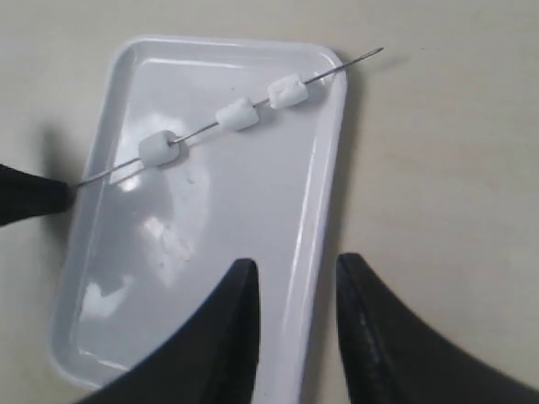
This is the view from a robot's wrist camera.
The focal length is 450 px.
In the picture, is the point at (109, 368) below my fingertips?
Yes.
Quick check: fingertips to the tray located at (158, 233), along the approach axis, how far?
19.4 centimetres.
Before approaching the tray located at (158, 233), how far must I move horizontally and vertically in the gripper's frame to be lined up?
Left 9.8 centimetres, down 8.7 centimetres.
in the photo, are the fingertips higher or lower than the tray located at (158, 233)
Lower.
